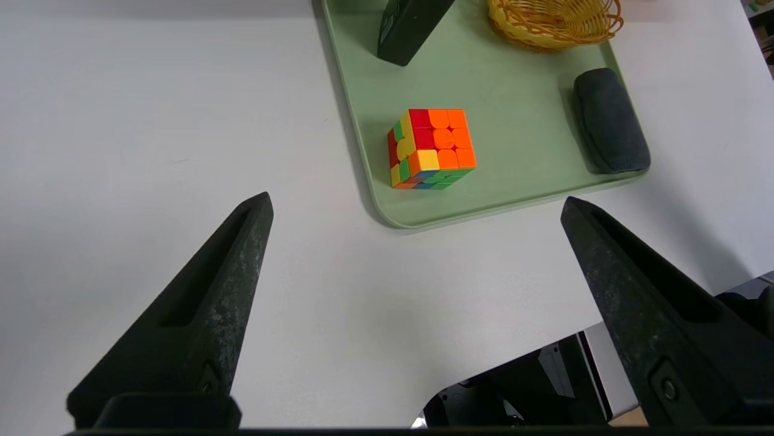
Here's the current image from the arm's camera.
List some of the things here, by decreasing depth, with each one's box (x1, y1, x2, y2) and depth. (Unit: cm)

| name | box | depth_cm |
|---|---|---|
| green tray | [323, 0, 644, 228] | 44.2 |
| dark gray pouch | [573, 68, 651, 174] | 42.9 |
| yellow wicker basket | [488, 0, 623, 52] | 41.1 |
| black box | [377, 0, 454, 66] | 34.1 |
| colorful rubik's cube | [388, 109, 476, 190] | 32.1 |

